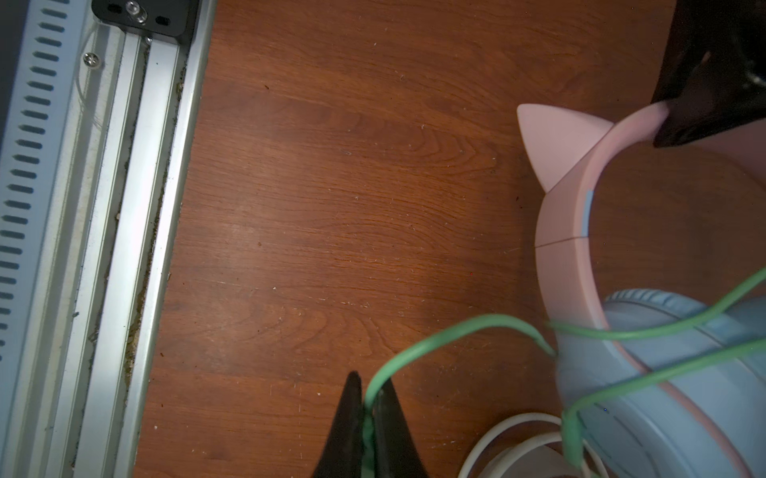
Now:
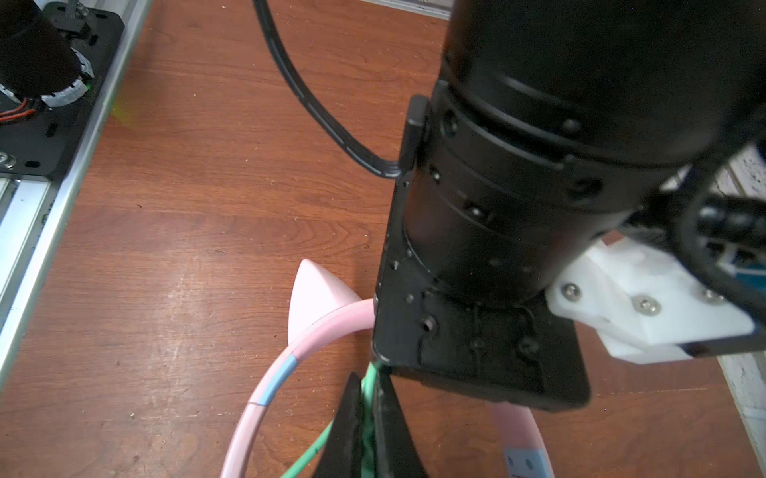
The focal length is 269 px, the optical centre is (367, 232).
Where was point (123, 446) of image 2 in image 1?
[269, 310]
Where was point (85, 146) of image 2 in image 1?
[206, 3]
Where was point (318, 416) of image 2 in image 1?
[424, 322]
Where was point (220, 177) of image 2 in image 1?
[346, 63]
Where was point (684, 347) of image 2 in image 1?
moved
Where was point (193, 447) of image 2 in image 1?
[322, 322]
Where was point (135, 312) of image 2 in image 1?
[270, 200]
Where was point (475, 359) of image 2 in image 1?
moved
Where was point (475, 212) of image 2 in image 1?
moved
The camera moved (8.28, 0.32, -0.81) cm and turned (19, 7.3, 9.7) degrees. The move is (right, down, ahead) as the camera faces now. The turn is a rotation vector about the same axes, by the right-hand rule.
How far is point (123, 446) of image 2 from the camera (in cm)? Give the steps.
Match in image 1: (269, 310)
Lens distortion: small, but non-square pixels can throw off triangulation
Estimated depth ≈ 19.5 cm
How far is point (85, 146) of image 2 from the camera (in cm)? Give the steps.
Match in image 1: (206, 3)
Lens distortion: small, but non-square pixels can throw off triangulation
Estimated depth ≈ 26.1 cm
